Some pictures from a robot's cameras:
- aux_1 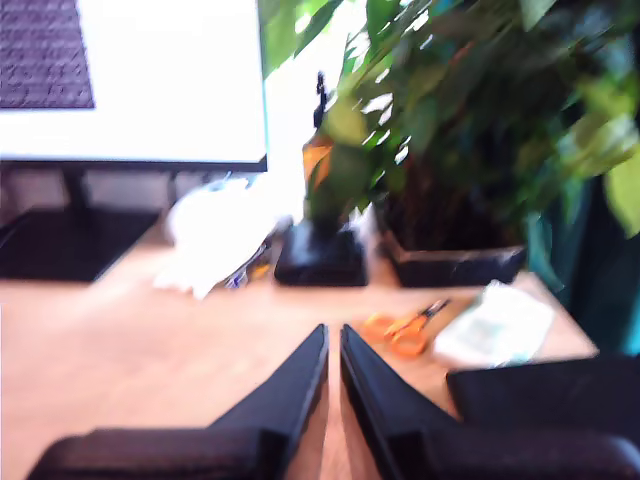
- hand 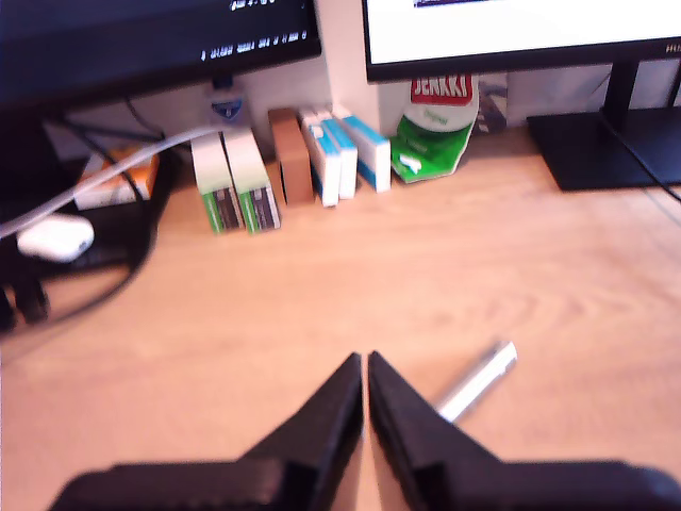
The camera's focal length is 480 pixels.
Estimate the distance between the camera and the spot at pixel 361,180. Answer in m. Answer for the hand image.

About 0.523 metres

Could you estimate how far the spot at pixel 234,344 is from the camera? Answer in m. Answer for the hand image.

About 0.340 metres

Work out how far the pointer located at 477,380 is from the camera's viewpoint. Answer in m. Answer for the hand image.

About 0.286 metres

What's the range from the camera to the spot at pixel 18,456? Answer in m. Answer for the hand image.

About 0.282 metres

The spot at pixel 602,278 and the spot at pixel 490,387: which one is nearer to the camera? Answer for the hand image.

The spot at pixel 490,387

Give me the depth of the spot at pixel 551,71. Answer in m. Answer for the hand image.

About 0.564 metres

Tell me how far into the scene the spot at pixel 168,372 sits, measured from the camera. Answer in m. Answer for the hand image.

About 0.324 metres

